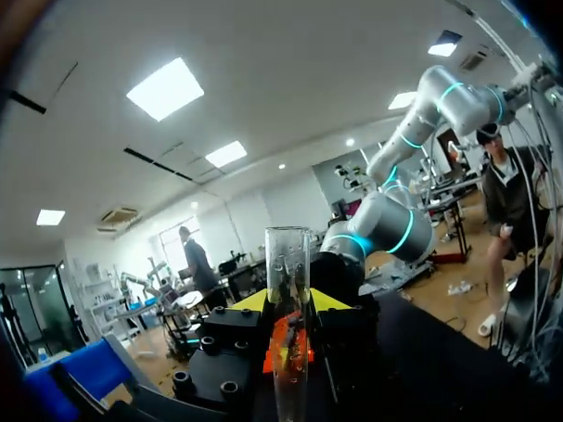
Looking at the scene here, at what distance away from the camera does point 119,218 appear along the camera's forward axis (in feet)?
10.149

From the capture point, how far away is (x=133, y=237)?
14.485ft

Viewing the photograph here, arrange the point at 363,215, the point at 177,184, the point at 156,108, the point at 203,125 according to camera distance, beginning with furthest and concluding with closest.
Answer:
the point at 177,184, the point at 203,125, the point at 156,108, the point at 363,215

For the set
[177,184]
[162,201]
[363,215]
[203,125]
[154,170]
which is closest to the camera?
[363,215]

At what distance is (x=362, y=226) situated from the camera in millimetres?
371

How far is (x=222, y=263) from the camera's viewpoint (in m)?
2.234

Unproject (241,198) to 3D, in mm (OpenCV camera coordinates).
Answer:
(-1043, -317, 5091)

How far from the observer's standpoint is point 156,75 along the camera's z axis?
107.6 centimetres

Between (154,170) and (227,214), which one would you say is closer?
(154,170)

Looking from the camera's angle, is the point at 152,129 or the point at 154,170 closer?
the point at 152,129

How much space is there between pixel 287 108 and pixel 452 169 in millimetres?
5188

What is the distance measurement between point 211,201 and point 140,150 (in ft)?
9.741

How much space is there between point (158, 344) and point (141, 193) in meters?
2.671

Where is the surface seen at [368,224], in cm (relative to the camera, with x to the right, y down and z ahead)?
(17.1, 2.7, 36.1)

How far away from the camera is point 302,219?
16.509ft

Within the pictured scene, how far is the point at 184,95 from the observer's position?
4.857 feet

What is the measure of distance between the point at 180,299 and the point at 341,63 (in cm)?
339.0

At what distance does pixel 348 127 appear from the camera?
12.745ft

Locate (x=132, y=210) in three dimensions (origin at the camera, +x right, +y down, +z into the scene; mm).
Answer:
(-3074, -49, 3203)

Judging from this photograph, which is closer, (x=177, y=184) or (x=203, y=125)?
(x=203, y=125)

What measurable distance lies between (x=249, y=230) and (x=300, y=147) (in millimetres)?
2446

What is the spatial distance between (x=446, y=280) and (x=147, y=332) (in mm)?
5338

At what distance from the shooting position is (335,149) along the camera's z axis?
188.36 inches
